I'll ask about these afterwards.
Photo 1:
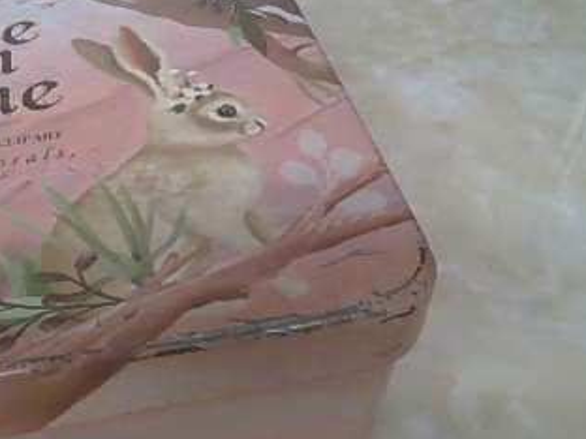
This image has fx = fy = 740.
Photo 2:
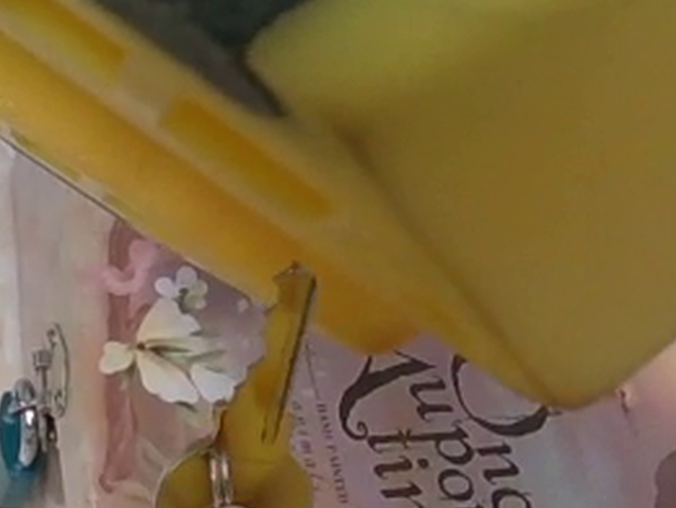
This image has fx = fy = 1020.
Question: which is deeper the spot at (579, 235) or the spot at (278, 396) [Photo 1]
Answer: spot at (579, 235)

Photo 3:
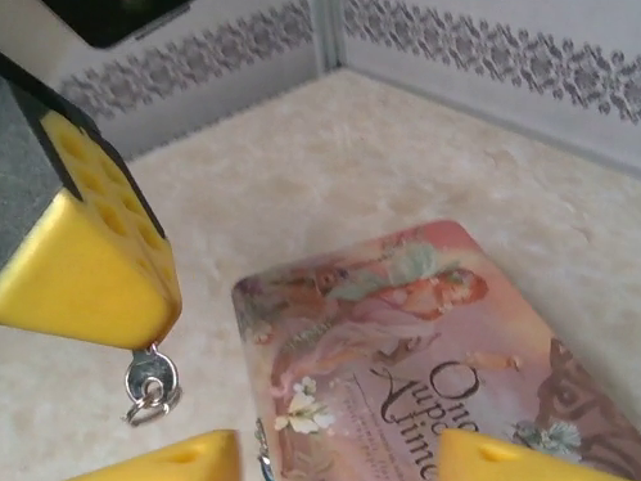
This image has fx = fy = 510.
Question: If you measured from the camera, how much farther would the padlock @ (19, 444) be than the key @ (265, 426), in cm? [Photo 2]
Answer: 16.2

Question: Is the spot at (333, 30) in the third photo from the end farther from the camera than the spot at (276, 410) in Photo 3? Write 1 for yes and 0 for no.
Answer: 1

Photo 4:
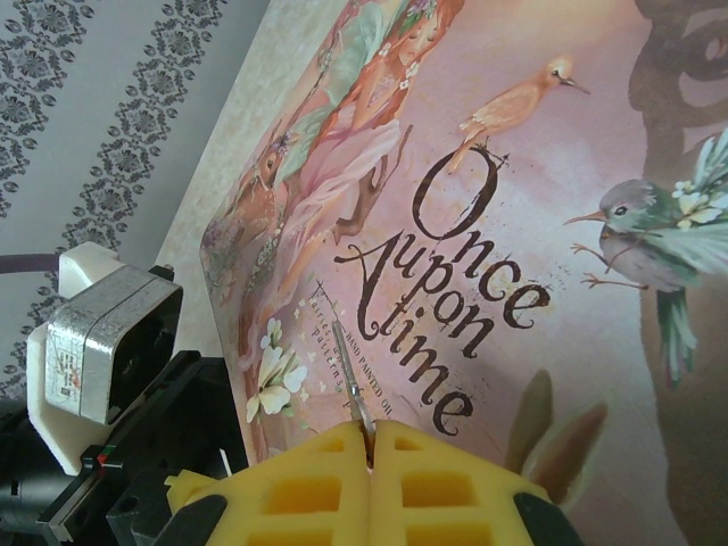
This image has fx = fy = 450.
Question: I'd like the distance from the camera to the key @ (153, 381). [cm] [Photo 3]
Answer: 13.1

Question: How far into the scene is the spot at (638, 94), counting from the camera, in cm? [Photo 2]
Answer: 4.5

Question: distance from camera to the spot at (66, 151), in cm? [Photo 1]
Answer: 14.4

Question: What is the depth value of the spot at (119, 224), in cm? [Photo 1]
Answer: 12.9

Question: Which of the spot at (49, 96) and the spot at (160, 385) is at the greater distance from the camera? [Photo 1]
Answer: spot at (49, 96)

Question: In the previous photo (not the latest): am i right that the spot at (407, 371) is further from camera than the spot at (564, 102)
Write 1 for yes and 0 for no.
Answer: 0

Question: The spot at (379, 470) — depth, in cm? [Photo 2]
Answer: 24.3

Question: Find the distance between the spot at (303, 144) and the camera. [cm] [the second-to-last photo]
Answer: 68.2

